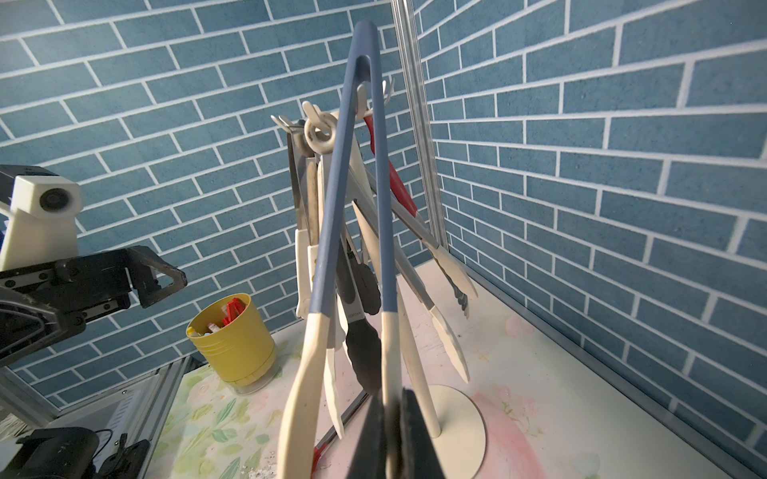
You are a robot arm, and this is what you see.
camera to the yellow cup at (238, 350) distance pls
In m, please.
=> 0.500m
